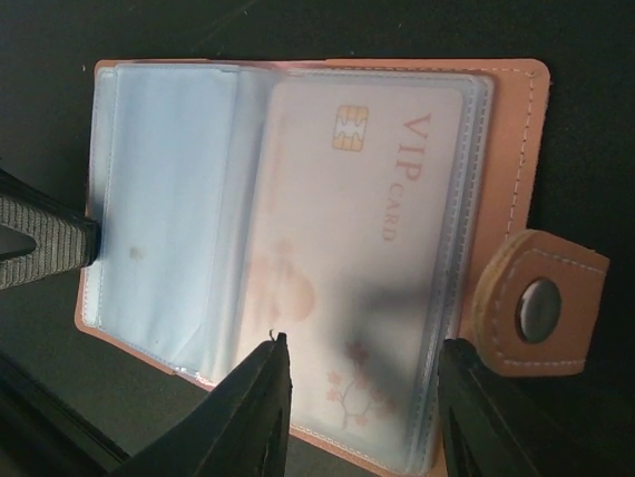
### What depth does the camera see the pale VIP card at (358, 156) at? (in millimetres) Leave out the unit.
111

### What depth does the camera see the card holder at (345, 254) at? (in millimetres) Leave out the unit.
112

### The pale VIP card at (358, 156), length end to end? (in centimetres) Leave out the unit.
9.2

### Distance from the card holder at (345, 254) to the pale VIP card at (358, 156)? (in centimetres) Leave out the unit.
2.5

